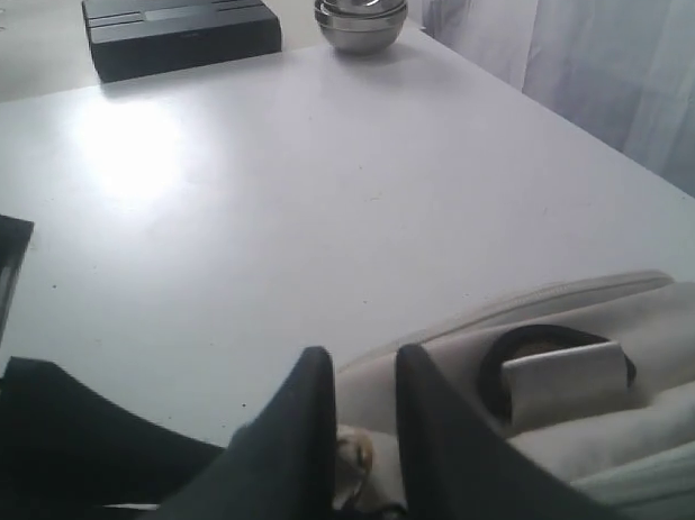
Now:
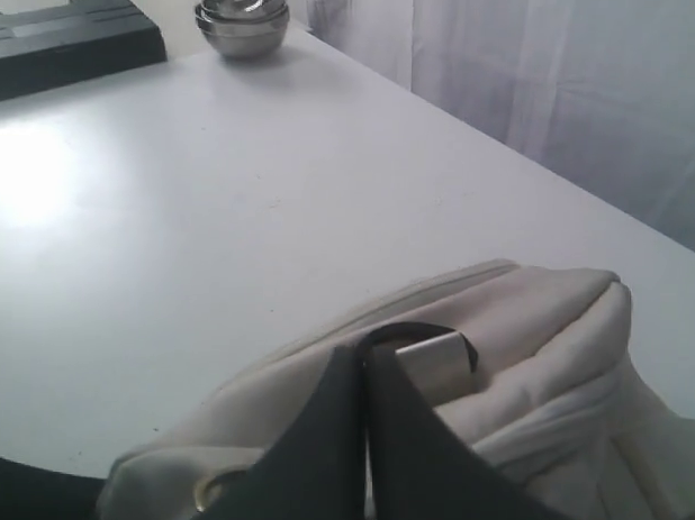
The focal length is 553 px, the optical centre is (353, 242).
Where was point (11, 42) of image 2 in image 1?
[143, 24]
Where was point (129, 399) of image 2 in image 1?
[222, 371]
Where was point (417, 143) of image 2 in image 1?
[527, 149]
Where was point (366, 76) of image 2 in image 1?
[477, 78]
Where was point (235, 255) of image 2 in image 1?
[332, 244]
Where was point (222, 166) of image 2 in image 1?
[326, 157]
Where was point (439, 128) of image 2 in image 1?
[552, 135]
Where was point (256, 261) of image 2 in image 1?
[353, 252]
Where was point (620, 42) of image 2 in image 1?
out of view
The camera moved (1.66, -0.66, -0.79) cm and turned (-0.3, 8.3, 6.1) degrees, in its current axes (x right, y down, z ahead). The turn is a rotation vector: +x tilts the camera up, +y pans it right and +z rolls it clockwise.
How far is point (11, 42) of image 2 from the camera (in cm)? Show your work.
In image 1: (143, 24)
Lens distortion: small
With the camera's turn undone = (143, 24) rotated by (0.3, -8.3, -6.1) degrees = (20, 34)
Shift in x = 20 − 11 = 9 px, too small to triangulate
Depth by eye ≈ 79.5 cm
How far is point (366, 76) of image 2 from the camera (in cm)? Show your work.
In image 1: (477, 78)
Lens distortion: small
With the camera's turn undone = (477, 78) rotated by (0.3, -8.3, -6.1) degrees = (377, 70)
Shift in x = 377 − 366 = 11 px
Pixels from centre = 377 − 353 = 24 px
Depth = (focal length × move right − pixels from centre × move ahead) ÷ shift = (553 × 1.66 − 24 × (-0.79)) ÷ 11 = (917.98 − (-18.96)) ÷ 11 = 936.94 ÷ 11 = 85.2 cm
